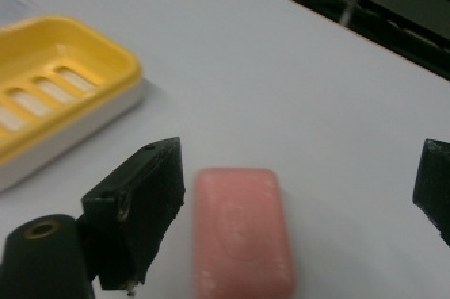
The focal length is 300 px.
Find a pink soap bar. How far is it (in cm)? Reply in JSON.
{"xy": [244, 275], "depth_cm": 14.5}
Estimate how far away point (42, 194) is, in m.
0.173
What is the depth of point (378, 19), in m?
2.034
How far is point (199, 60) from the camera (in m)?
0.289
